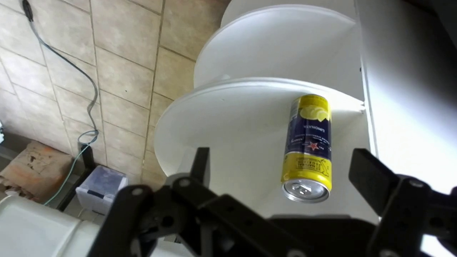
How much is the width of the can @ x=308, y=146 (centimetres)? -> 5.4 centimetres
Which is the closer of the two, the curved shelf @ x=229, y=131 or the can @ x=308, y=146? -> the can
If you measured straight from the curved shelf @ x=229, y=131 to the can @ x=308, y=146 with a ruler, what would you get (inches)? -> 7.9 inches
